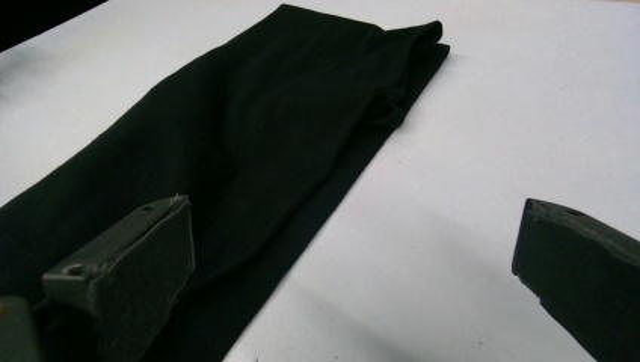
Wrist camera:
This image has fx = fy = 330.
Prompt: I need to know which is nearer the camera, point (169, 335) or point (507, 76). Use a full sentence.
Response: Of point (169, 335) and point (507, 76), the lower depth value goes to point (169, 335).

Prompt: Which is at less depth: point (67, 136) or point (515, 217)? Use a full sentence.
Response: Looking at point (67, 136) and point (515, 217), what sits nearer the lens is point (515, 217).

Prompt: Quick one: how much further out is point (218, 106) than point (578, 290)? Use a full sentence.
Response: Along the optical axis, point (218, 106) is offset behind point (578, 290) by 17.3 centimetres.

